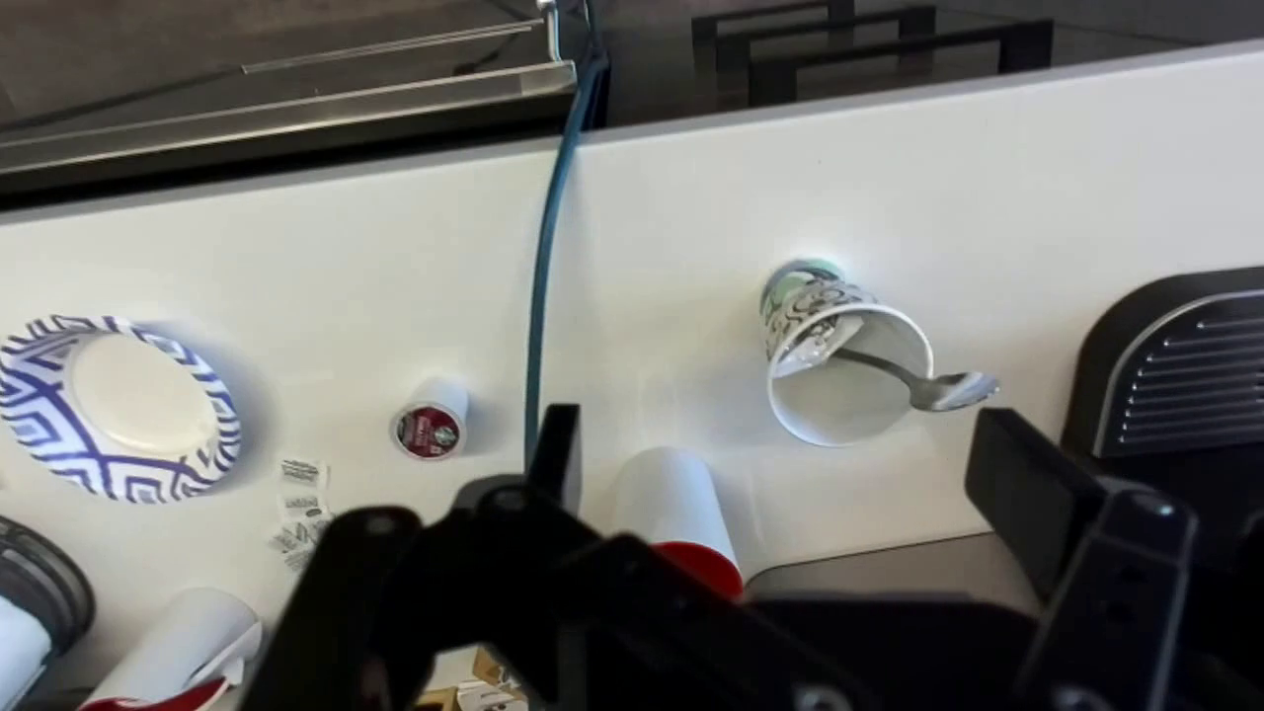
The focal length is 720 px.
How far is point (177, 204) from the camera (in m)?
0.45
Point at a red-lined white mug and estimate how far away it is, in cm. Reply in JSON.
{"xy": [674, 500], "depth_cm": 47.9}
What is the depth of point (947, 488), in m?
0.56
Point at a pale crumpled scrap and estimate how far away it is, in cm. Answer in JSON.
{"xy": [816, 344], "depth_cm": 39.2}
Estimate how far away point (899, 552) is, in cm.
58.6
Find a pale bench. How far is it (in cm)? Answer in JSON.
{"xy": [1048, 198], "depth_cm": 45.3}
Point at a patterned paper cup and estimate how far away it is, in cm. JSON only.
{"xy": [835, 408], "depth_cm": 42.0}
